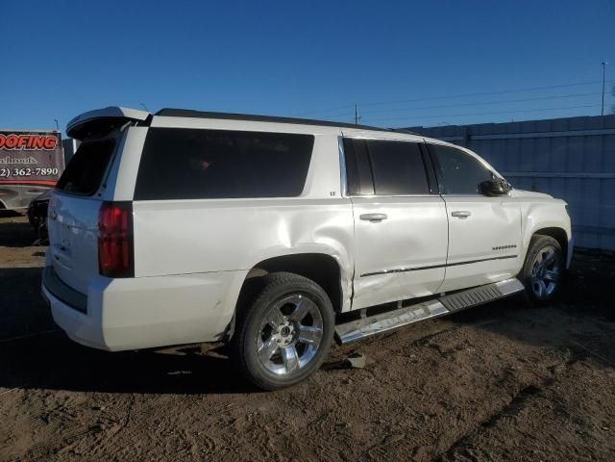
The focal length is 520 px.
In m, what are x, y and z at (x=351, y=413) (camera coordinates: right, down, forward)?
(0.29, 1.20, 3.44)

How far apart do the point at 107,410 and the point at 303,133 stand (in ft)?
7.85

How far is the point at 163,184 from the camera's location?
328 cm

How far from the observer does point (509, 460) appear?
9.50 feet

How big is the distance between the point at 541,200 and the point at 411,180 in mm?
2047

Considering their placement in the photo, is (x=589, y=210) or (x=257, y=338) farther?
(x=589, y=210)

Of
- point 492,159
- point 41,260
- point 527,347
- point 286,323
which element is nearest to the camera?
point 286,323

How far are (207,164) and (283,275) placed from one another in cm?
94

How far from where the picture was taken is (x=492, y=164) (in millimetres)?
10945

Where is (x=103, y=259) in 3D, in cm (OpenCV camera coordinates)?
(-121, 17, 309)

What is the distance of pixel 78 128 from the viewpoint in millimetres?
3961

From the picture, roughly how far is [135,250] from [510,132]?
9304 millimetres

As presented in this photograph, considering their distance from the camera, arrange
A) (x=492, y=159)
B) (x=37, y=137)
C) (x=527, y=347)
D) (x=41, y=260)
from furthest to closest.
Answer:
1. (x=37, y=137)
2. (x=492, y=159)
3. (x=41, y=260)
4. (x=527, y=347)

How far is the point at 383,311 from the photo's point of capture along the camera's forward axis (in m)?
4.85

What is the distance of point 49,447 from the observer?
3.01m

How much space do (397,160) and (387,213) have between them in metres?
0.62

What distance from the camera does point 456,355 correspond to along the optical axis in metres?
4.47

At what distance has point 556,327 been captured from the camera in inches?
208

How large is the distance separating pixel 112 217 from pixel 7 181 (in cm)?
1453

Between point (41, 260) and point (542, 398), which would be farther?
point (41, 260)

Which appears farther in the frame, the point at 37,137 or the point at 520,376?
the point at 37,137

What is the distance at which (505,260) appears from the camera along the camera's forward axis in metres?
5.35

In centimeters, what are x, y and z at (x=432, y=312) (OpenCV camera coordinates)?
(114, 74, 475)
